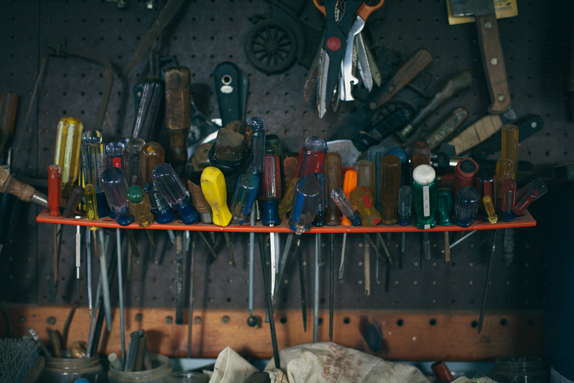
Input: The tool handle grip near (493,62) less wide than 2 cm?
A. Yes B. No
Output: B
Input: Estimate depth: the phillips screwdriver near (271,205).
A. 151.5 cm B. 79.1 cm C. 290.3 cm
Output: B
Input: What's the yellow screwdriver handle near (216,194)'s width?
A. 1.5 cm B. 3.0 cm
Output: B
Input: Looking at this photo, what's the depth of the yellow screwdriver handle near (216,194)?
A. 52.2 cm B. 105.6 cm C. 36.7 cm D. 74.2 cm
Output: D
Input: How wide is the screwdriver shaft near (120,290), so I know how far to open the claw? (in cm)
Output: 0.7 cm
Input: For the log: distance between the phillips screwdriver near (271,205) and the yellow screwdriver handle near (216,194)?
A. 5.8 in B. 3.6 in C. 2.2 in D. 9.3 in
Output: B
